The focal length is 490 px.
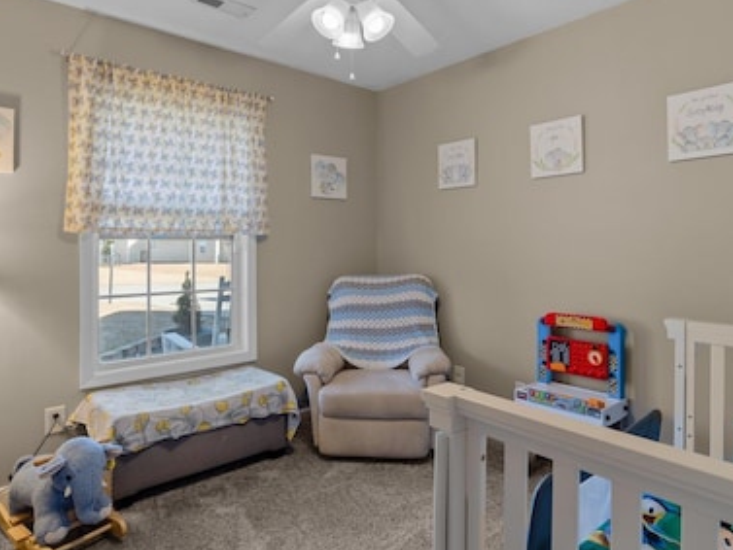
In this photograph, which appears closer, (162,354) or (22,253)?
(22,253)

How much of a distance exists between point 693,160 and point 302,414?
2.81 m

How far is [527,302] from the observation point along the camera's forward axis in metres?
3.01

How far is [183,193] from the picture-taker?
2.97 meters

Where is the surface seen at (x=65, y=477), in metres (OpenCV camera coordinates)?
(-1.21, 0.81, 2.05)

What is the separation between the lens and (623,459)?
0.78 m

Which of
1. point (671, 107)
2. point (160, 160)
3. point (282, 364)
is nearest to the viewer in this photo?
point (671, 107)

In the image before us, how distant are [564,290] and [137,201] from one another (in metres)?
2.49

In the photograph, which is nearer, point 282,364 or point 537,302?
point 537,302

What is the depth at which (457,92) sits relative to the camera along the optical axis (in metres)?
3.29

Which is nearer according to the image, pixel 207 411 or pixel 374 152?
pixel 207 411

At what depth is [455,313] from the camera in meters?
3.44

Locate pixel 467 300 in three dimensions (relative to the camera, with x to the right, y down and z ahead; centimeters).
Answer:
(69, 16, 337)

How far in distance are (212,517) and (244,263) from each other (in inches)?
61.4

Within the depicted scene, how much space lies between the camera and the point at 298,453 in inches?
118

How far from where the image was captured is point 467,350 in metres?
3.38

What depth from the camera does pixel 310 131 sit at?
355 cm

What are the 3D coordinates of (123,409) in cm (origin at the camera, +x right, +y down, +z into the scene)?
(-119, 65, 246)

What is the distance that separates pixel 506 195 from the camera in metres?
3.07

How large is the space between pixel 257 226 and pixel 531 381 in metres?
2.00

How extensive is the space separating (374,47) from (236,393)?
2.23 metres

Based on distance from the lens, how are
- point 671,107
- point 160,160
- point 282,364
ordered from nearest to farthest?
point 671,107 < point 160,160 < point 282,364

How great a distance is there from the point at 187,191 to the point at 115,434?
1.40 metres
